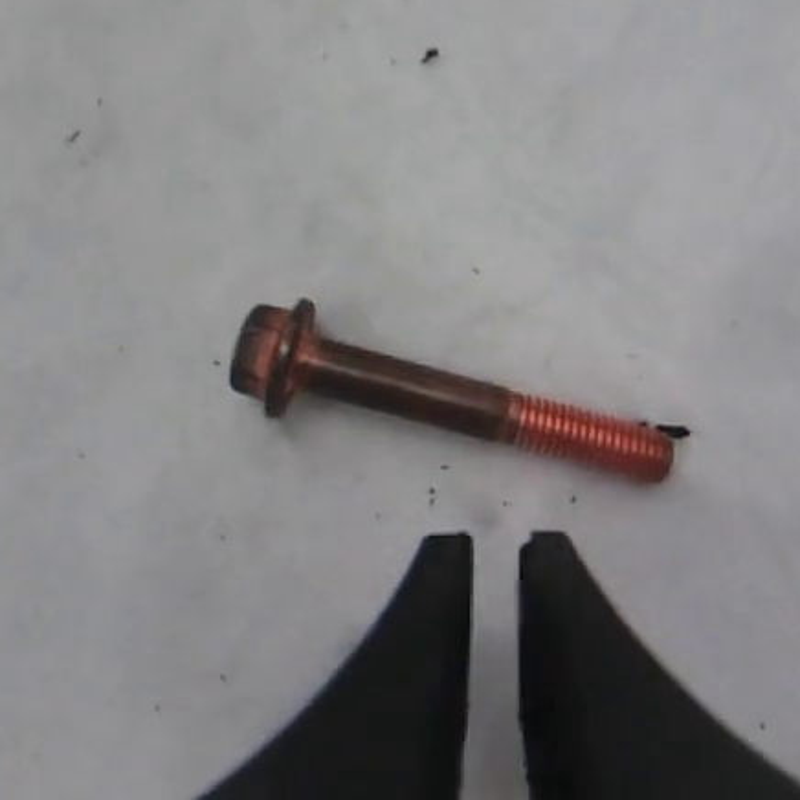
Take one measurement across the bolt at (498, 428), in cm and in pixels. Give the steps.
Physical span ≈ 7.4 cm
Opposite edges: (238, 340), (657, 482)
Span in pixels = √((657 − 238)² + (482 − 340)²) = 442 px
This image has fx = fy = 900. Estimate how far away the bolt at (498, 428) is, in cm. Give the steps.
Distance = focal length × physical span / span in pixels = 900 × 7.4 / 442 = 15.1 cm
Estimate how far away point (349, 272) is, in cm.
16.1
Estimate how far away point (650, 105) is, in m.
0.16
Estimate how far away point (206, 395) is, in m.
0.16
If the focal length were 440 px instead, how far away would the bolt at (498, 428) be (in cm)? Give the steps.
Distance = focal length × physical span / span in pixels = 440 × 7.4 / 442 = 7.4 cm
